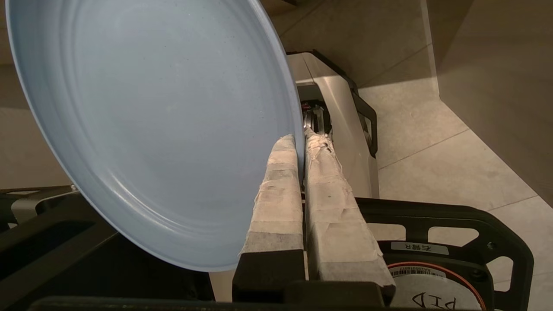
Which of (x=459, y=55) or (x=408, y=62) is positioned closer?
(x=459, y=55)

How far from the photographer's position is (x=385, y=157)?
1.139 metres

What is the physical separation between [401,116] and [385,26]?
0.329 m

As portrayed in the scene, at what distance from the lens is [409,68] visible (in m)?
0.982

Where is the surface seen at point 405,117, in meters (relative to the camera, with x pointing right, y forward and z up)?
(0.482, 1.052, 0.154)

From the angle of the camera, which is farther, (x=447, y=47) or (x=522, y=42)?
(x=447, y=47)

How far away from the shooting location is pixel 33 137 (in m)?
0.970

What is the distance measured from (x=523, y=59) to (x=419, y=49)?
689mm

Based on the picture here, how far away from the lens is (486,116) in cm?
50.3

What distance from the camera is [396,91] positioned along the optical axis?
1.024 meters

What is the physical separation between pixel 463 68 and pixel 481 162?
605 mm

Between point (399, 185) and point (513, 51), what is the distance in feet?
2.880

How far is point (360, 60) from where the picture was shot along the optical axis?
40.25 inches

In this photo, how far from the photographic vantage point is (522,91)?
0.351m

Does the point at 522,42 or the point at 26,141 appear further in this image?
the point at 26,141

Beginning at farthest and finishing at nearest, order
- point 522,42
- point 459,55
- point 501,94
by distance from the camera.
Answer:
1. point 459,55
2. point 501,94
3. point 522,42

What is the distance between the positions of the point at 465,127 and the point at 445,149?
103 millimetres

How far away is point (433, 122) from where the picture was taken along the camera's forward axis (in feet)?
3.372

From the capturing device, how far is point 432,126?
103.4 cm

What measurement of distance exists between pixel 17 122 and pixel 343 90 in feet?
3.552

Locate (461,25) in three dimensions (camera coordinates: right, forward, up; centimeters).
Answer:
(36.7, 55.3, 26.5)

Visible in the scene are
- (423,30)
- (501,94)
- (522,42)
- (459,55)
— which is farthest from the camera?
(423,30)

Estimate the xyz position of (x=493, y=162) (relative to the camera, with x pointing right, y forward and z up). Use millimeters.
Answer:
(794, 1020, -15)
